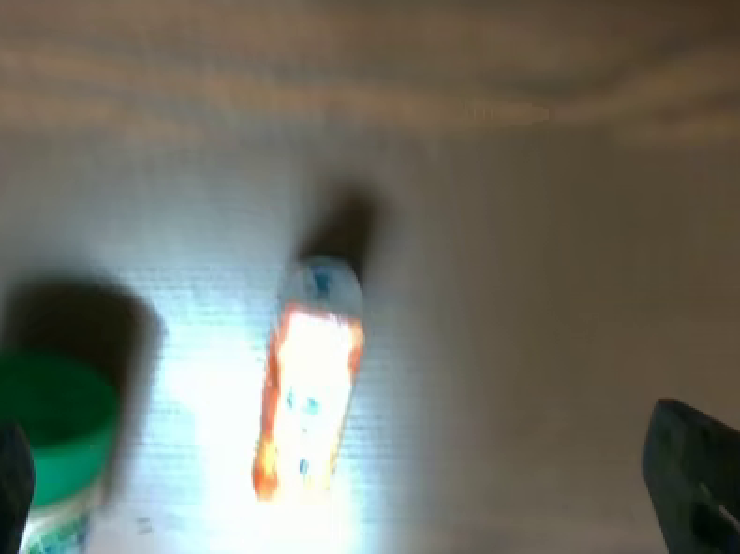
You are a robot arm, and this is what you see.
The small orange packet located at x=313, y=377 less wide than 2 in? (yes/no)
Yes.
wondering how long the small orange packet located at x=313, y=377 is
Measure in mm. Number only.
87
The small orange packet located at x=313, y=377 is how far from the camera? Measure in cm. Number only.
19.2
